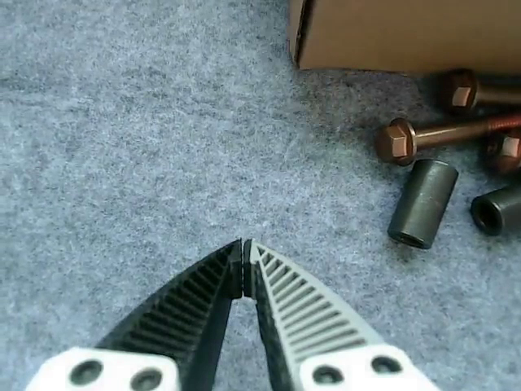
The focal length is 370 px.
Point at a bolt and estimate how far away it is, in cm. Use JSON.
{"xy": [444, 133], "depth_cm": 15.0}
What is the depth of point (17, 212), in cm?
14.7
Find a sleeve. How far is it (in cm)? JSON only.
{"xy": [422, 203], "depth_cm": 14.0}
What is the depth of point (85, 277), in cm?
14.3
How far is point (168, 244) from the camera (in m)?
0.146
